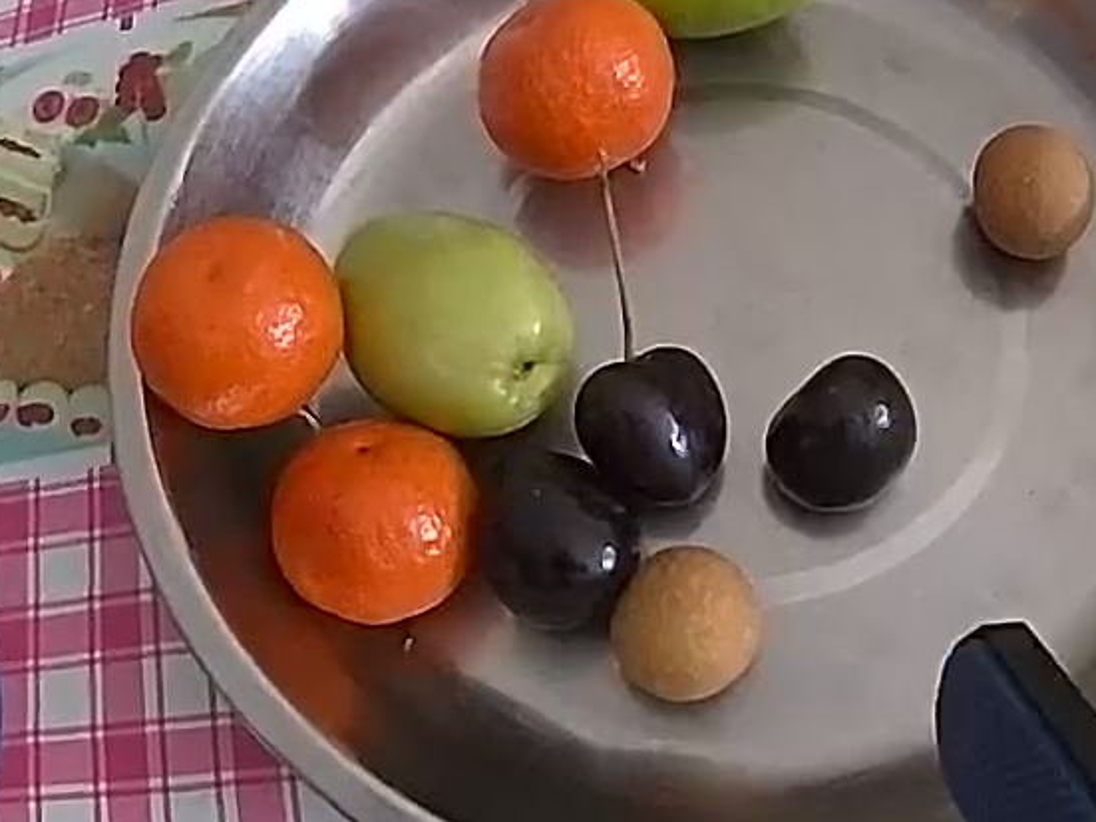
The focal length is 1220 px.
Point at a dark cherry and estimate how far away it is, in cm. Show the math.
Location: (836, 442)
Edges: (785, 495), (901, 380)
Span in the image = √((901 - 785)² + (495 - 380)²) = 163 px
Physical span ≈ 2.9 cm
Depth = focal length × physical span / span in the image = 1220 × 2.9 / 163 = 21.7 cm
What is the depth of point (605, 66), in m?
0.23
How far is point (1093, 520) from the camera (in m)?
0.20
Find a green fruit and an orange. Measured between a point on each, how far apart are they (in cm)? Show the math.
Green fruit: at (460, 335), depth ≈ 20.9 cm
Orange: at (239, 307), depth ≈ 20.2 cm
Gap in the image plane ≈ 3.7 cm
Depth gap = 20.9 - 20.2 = 0.7 cm
Distance = √(gap in the image plane² + depth gap²) = √(3.7² + 0.7²) = 3.8 cm
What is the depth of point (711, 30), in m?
0.26
